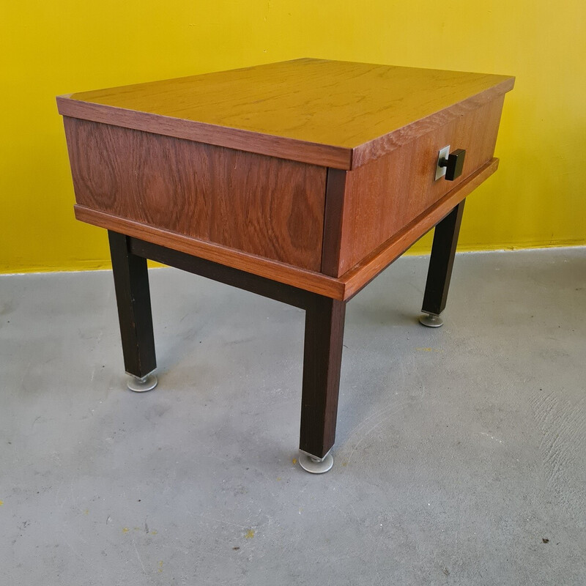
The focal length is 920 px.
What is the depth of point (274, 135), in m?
0.98
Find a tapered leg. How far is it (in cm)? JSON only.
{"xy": [321, 374], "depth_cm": 114.3}
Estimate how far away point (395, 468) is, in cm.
123.1
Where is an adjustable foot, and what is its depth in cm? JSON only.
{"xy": [316, 463], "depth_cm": 122.6}
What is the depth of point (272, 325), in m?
1.57
